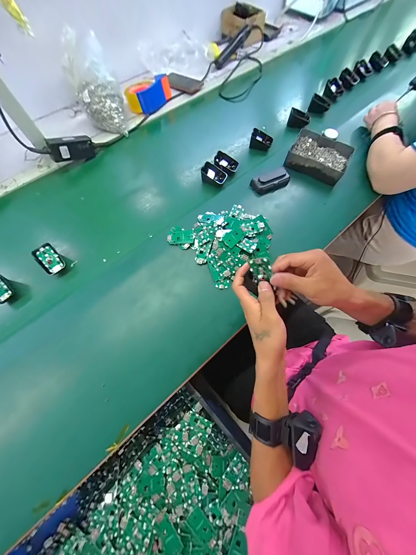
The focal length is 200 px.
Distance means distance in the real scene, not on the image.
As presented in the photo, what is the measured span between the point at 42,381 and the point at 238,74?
1.268 m

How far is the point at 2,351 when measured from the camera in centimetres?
40.5

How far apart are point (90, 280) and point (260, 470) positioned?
0.478 m

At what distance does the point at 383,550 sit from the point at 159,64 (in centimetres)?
123.7

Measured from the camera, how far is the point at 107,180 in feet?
2.311

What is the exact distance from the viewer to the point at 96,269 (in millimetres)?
468

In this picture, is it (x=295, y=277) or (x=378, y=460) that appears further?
(x=295, y=277)

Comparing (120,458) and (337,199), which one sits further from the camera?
(337,199)

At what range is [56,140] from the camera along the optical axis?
0.539 metres

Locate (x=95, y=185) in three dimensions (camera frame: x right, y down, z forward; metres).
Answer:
(-0.389, -0.317, 0.689)

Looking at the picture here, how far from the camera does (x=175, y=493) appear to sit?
0.397 metres

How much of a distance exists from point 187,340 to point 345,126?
34.03 inches

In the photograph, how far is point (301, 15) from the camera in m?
1.041

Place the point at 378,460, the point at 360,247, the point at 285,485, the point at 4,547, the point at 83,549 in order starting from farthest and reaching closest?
the point at 360,247, the point at 83,549, the point at 4,547, the point at 285,485, the point at 378,460

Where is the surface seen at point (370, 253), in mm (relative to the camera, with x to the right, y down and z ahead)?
(591, -87, 723)

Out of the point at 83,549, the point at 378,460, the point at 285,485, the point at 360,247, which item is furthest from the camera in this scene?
the point at 360,247

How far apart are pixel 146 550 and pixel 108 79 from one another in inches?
42.71

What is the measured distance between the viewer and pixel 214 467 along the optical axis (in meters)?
0.405

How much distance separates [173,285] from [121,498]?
0.435 m

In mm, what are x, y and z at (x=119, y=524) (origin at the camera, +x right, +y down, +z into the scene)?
(-170, 477, 385)

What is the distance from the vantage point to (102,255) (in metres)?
0.486

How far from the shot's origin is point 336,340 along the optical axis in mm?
520

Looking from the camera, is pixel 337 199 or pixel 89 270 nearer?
pixel 89 270
